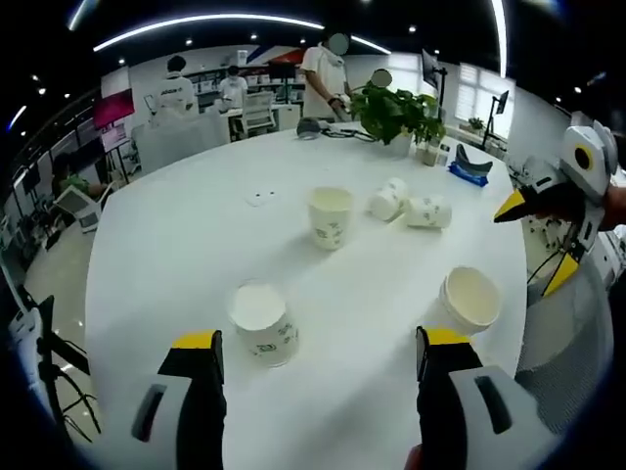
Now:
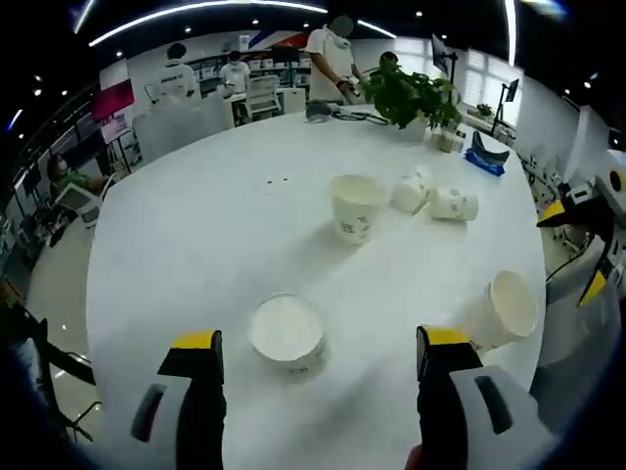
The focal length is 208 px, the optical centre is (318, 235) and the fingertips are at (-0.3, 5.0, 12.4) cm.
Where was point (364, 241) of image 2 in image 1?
[338, 246]
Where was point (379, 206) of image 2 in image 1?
[349, 213]
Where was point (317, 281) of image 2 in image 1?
[292, 281]
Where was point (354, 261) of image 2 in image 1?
[327, 265]
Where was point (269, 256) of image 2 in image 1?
[252, 259]
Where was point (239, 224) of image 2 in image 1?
[227, 231]
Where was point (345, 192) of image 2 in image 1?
[318, 200]
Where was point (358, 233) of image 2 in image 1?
[331, 238]
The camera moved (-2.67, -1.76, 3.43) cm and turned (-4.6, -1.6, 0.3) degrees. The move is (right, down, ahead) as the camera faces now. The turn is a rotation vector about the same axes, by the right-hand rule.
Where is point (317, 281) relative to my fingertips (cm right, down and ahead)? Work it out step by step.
Match in image 1: (292, 281)
Lens distortion: small
With the camera's turn undone = (292, 281) rotated by (4.6, 1.6, -0.3) degrees = (298, 264)
Shift in x = 298 − 317 = -19 px
Pixels from centre = 298 − 318 = -20 px
Depth = (focal length × move right − pixels from centre × move ahead) / shift = (208 × (-2.67) − (-20) × 3.43) / (-19) = (-555.36 − (-68.6)) / (-19) = -486.76 / (-19) = 25.6 cm
Right of the camera = (x − centre x) × depth / focal length = (317 − 318) × 25.6 / 208 = -0.1 cm
Down from the camera = (y − centre y) × depth / focal length = (281 − 235) × 25.6 / 208 = 5.7 cm
From the fingertips = (right, down, depth) − fingertips = (-0.1, 5.7, 25.6) − (-0.3, 5.0, 12.4) = (0.2, 0.7, 13.2) cm
Would closing now pinch that exact spot? no
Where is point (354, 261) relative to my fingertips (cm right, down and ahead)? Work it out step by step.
Match in image 1: (327, 265)
Lens distortion: small
With the camera's turn undone = (327, 265) rotated by (4.6, 1.6, -0.3) degrees = (333, 248)
Shift in x = 333 − 354 = -21 px
Pixels from centre = 333 − 318 = 15 px
Depth = (focal length × move right − pixels from centre × move ahead) / shift = (208 × (-2.67) − 15 × 3.43) / (-21) = (-555.36 − 51.45) / (-21) = -606.81 / (-21) = 28.9 cm
Right of the camera = (x − centre x) × depth / focal length = (354 − 318) × 28.9 / 208 = 5.0 cm
Down from the camera = (y − centre y) × depth / focal length = (261 − 235) × 28.9 / 208 = 3.6 cm
From the fingertips = (right, down, depth) − fingertips = (5.0, 3.6, 28.9) − (-0.3, 5.0, 12.4) = (5.3, -1.4, 16.5) cm
Would closing now pinch that exact spot? no
